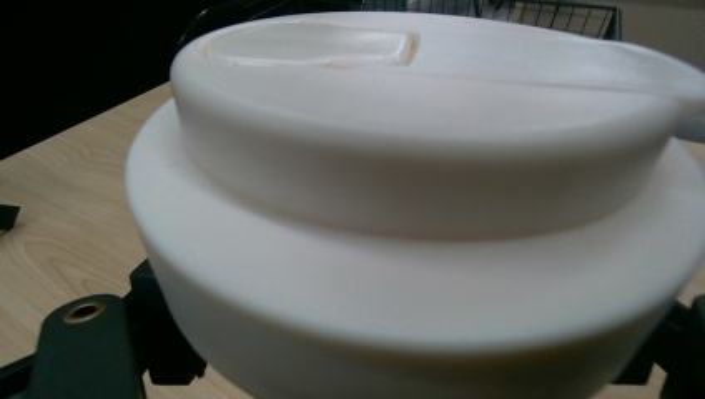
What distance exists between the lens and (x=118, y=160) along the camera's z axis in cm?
43.4

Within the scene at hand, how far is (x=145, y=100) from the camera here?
0.552 metres

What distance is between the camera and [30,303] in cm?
28.8

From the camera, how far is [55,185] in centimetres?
40.2

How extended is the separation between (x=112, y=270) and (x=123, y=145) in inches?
8.40

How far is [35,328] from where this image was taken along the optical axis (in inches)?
10.74

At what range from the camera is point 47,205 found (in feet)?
1.242

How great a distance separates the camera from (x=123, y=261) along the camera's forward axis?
31.8cm

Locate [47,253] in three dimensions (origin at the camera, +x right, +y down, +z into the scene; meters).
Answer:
(-0.278, 0.050, 0.328)

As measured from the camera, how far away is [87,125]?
0.499m

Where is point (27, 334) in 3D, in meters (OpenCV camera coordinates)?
(-0.242, 0.101, 0.268)

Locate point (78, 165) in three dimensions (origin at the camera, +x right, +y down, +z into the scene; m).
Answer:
(-0.326, -0.040, 0.429)

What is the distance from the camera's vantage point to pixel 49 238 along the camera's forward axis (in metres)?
0.342
